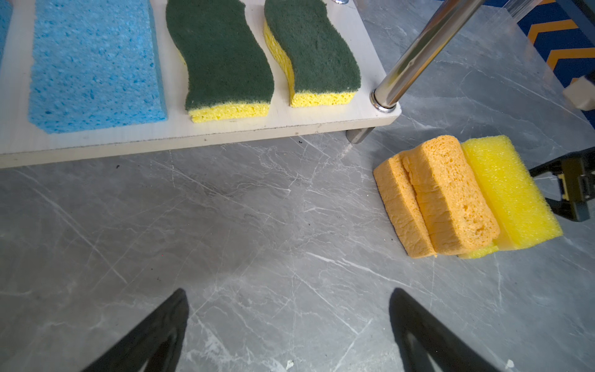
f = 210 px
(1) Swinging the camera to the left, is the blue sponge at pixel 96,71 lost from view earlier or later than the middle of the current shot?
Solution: Later.
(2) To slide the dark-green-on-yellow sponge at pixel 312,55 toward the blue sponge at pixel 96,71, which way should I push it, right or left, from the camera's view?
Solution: Left.
